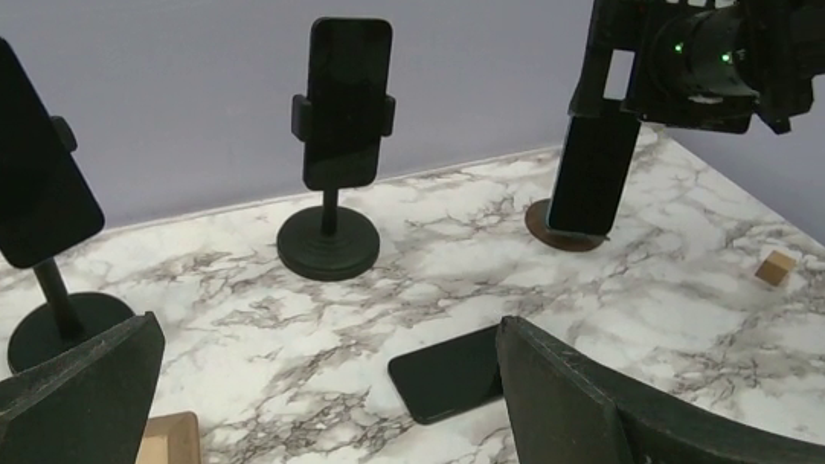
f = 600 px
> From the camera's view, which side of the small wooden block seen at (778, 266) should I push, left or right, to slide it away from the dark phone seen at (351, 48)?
Left.
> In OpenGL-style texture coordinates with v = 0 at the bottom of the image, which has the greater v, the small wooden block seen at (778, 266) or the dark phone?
The dark phone.
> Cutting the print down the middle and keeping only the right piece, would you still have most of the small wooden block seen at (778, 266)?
Yes.
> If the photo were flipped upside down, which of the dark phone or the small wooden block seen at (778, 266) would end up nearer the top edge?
The small wooden block.
